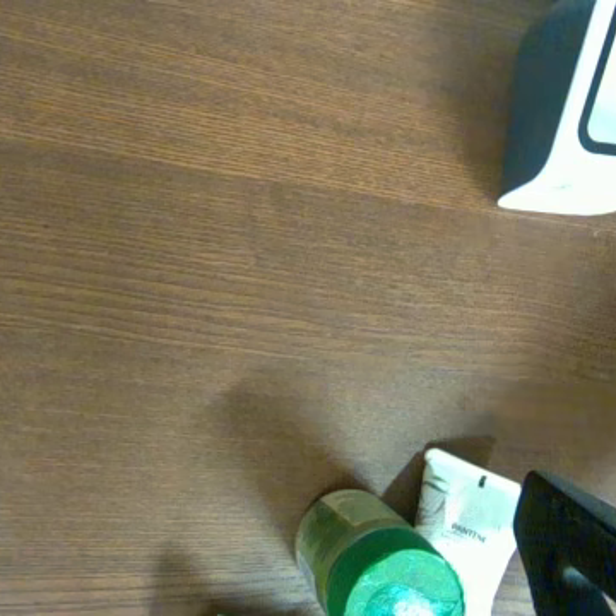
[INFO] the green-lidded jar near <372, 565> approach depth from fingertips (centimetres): 12
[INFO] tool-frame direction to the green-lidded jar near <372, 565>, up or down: down
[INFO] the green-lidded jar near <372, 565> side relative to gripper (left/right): right
